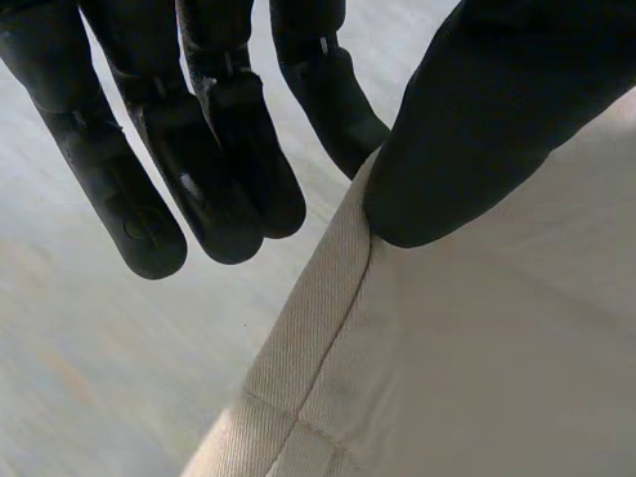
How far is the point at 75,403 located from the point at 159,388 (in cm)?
9.8

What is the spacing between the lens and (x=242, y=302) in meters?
0.58

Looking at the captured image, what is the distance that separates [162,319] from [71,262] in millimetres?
140

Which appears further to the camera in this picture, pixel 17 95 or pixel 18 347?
pixel 17 95

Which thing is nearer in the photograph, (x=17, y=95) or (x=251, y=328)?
(x=251, y=328)

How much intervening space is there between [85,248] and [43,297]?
0.08 metres

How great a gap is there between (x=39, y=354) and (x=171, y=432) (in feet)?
0.61

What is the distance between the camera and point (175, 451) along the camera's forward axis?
0.53m

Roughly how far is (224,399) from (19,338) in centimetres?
25.9

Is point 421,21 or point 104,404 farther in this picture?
point 421,21

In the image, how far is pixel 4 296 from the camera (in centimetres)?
59.1

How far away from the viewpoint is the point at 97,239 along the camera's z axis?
0.61 meters

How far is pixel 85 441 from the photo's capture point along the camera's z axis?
0.53 meters

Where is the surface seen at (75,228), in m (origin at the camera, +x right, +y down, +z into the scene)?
(-0.306, -0.013, 0.619)

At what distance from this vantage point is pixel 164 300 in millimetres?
588

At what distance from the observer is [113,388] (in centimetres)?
55.2

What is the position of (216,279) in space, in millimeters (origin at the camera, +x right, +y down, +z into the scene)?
(-121, 49, 596)

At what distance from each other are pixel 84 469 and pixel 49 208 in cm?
32.3

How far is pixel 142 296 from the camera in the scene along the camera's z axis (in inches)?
23.21

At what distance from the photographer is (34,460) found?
52.6 centimetres

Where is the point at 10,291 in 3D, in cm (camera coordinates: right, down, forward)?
(-37.7, 6.4, 59.3)
